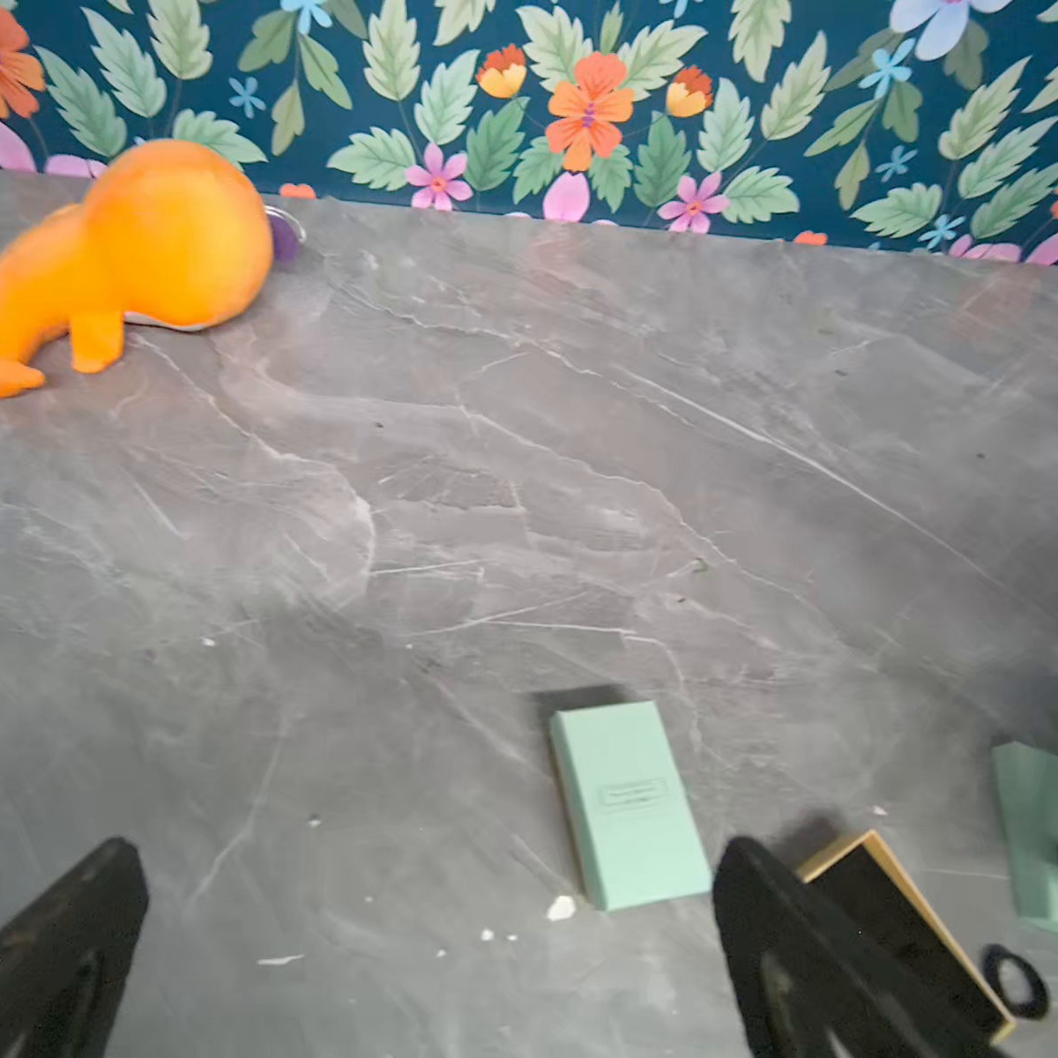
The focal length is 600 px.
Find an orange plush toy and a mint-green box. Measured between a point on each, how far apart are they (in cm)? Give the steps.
Orange plush toy: at (160, 251), depth ≈ 36.9 cm
Mint-green box: at (629, 813), depth ≈ 26.7 cm
Offset in the image plane ≈ 38.1 cm
Depth offset = 36.9 − 26.7 = 10.2 cm
Straight-line distance = √(offset in the image plane² + depth offset²) = √(38.1² + 10.2²) = 39.4 cm
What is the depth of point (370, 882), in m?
0.269
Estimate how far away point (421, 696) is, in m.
0.312
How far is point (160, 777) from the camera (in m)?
0.282
